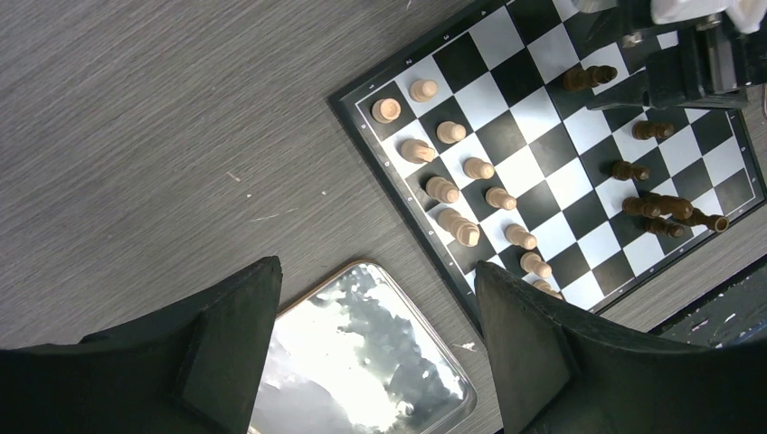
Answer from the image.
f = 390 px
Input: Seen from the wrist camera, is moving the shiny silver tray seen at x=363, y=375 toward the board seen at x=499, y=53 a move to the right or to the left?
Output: Right.
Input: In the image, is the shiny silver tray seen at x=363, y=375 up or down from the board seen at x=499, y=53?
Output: Down.
